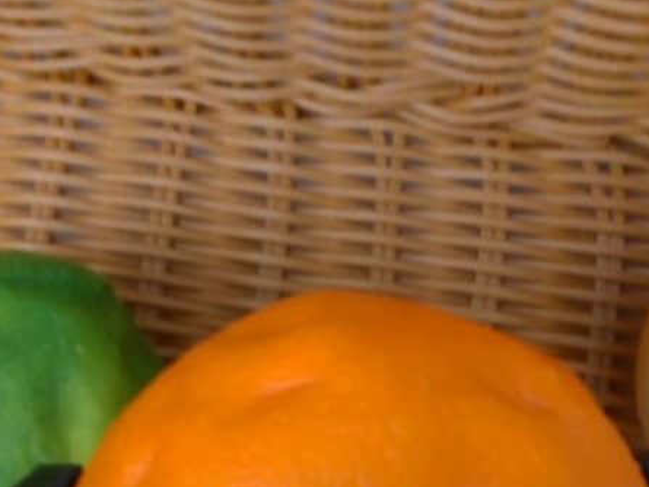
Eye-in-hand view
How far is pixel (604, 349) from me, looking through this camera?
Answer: 20.3 centimeters
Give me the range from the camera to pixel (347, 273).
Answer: 20.7 centimeters
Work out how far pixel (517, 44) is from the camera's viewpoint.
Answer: 18.6 centimeters
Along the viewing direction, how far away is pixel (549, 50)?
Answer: 18.8 centimeters
